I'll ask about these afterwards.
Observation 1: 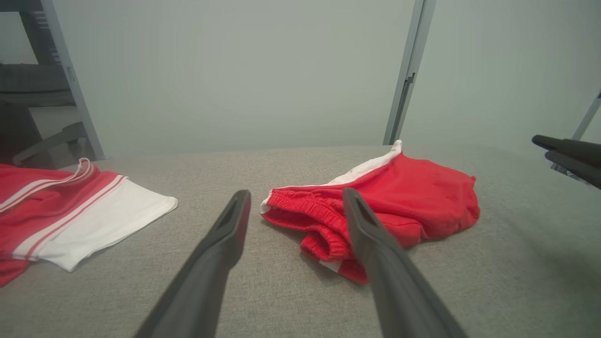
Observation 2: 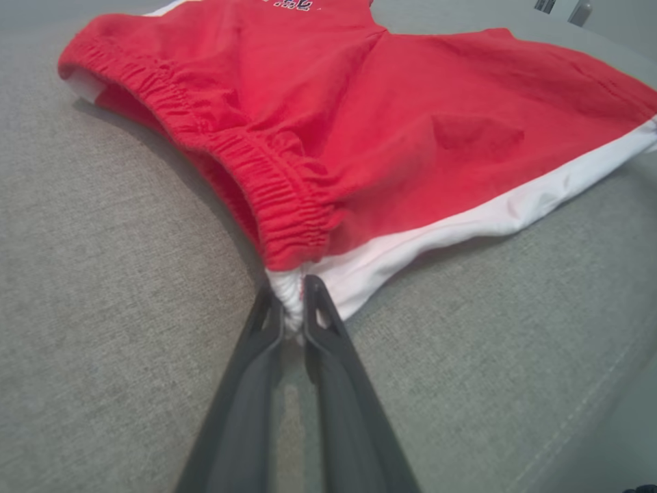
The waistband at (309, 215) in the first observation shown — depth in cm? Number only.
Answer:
22.0
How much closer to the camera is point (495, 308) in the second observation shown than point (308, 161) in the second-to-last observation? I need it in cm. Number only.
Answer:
27.1
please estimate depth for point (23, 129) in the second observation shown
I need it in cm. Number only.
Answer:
15.6
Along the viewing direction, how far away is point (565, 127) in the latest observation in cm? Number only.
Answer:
21.9
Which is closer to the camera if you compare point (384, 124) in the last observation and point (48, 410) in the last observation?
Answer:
point (48, 410) in the last observation
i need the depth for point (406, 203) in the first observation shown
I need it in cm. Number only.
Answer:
26.4
